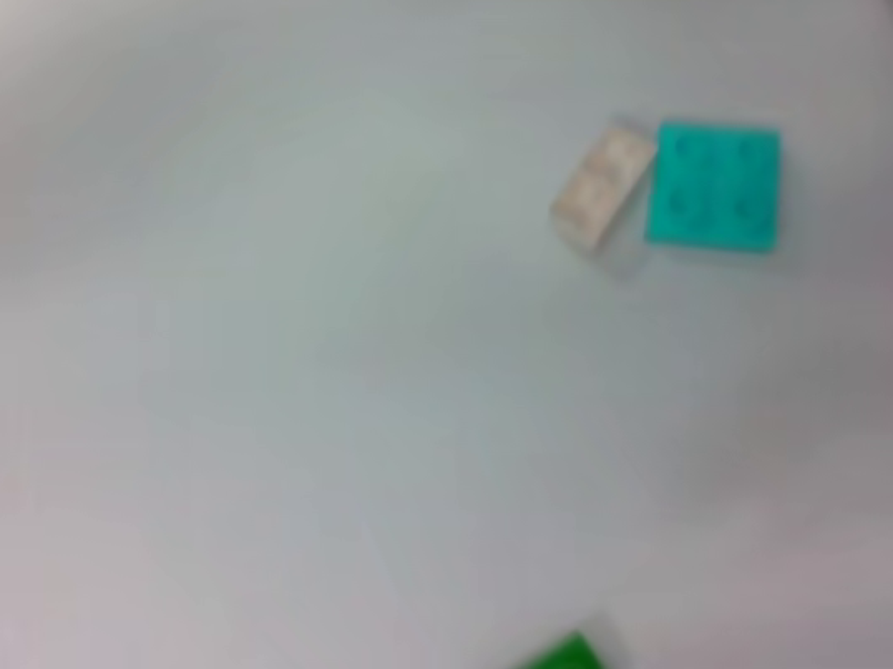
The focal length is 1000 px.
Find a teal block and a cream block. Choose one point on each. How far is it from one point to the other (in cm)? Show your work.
Teal block: at (716, 186), depth ~ 26.7 cm
Cream block: at (601, 186), depth ~ 27.4 cm
Gap across the image ~ 2.8 cm
Depth gap = 27.4 - 26.7 = 0.7 cm
Straight-line distance = sqrt(gap across the image**2 + depth gap**2) = sqrt(2.8**2 + 0.7**2) = 2.9 cm
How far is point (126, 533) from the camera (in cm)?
27.1
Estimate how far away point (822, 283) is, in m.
0.267
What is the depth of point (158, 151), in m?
0.299
